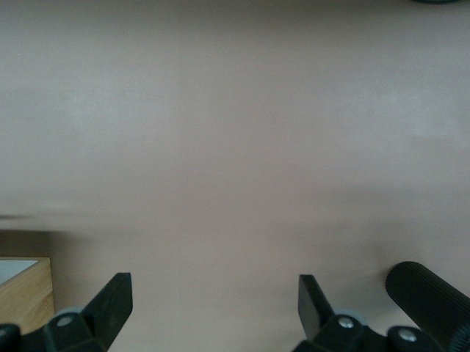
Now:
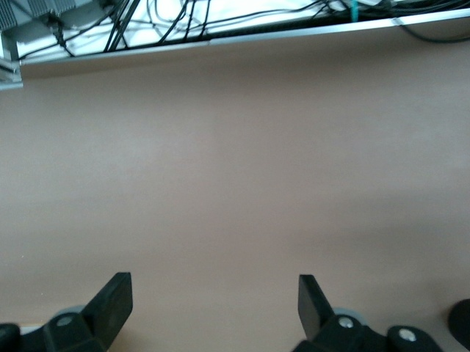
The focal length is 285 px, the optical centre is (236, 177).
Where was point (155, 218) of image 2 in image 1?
[108, 158]
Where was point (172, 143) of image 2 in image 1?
[130, 79]
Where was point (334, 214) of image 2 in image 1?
[293, 170]
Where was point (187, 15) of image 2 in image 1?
out of view
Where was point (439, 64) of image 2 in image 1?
[416, 25]
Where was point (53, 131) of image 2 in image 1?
out of view
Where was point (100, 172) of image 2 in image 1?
[50, 104]
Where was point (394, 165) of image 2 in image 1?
[358, 126]
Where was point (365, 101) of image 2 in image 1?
[337, 56]
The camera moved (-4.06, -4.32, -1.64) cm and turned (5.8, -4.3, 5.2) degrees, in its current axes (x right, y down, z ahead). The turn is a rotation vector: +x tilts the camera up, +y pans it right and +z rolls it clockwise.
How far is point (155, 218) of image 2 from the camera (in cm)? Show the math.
Same point in image 1: (108, 158)
Lens distortion: small
Without the rotation = (108, 158) rotated by (-5.8, 4.3, -5.2) degrees = (133, 197)
Parallax in x = 133 - 155 = -22 px
Pixels from centre = 133 - 236 = -103 px
Depth = (focal length × move right - pixels from centre × move ahead) / parallax = (285 × (-4.06) - (-103) × (-1.64)) / (-22) = (-1157.1 - 168.92) / (-22) = -1326.02 / (-22) = 60.3 cm
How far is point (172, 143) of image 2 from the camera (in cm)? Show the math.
Same point in image 1: (130, 79)
Lens distortion: small
Without the rotation = (130, 79) rotated by (-5.8, 4.3, -5.2) degrees = (150, 121)
Parallax in x = 150 - 172 = -22 px
Pixels from centre = 150 - 236 = -86 px
Depth = (focal length × move right - pixels from centre × move ahead) / parallax = (285 × (-4.06) - (-86) × (-1.64)) / (-22) = (-1157.1 - 141.04) / (-22) = -1298.14 / (-22) = 59.0 cm
